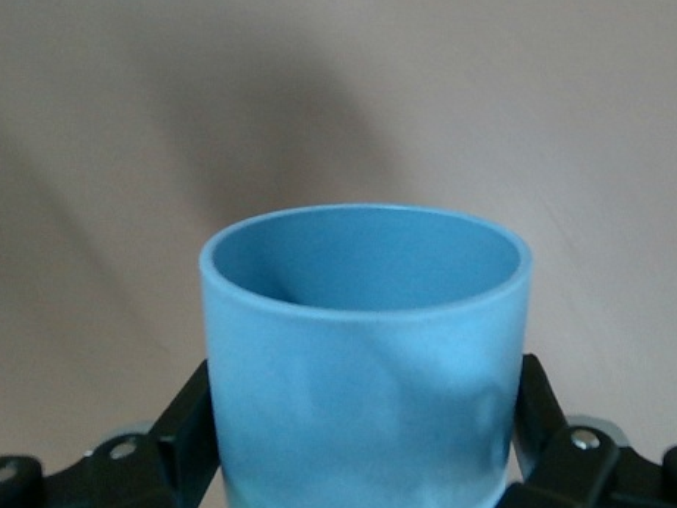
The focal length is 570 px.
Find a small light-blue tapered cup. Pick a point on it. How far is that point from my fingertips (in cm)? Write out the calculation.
Where the fingertips would meet: pixel (371, 379), depth: about 16.4 cm
Small light-blue tapered cup: pixel (367, 323), depth: about 11.3 cm
Ahead = object depth - fingertip depth = 11.3 - 16.4 = -5.1 cm
Right of the fingertips: about 0.3 cm
Down from the fingertips: about -3.0 cm
Distance = sqrt(ahead^2 + right^2 + down^2) = sqrt((-5.1)^2 + 0.3^2 + (-3.0)^2) = 5.9 cm
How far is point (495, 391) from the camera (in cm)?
13.3
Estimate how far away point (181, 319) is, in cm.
33.3
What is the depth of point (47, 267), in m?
0.329
